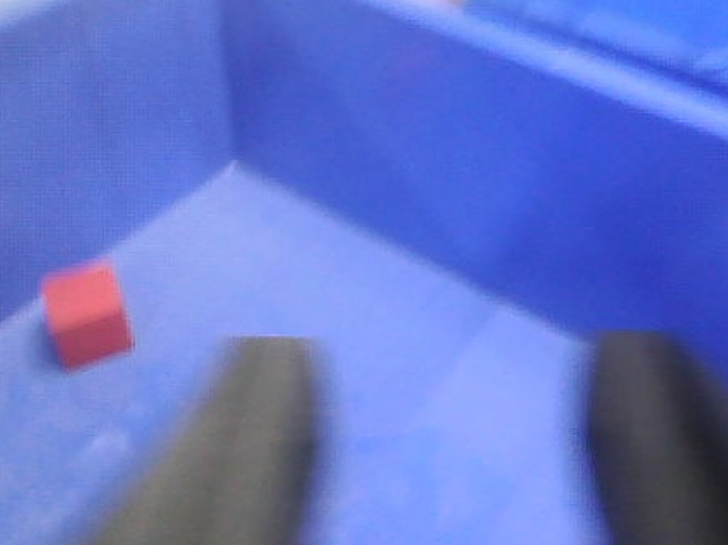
Query: Estimate the physical length of the red cube at (81,298) from the picture. [m] Roughly is fine.
Result: About 0.05 meters.
Query: What is the distance between the camera and the red cube at (81,298)? [m] Roughly is fine.
Result: About 0.44 meters.
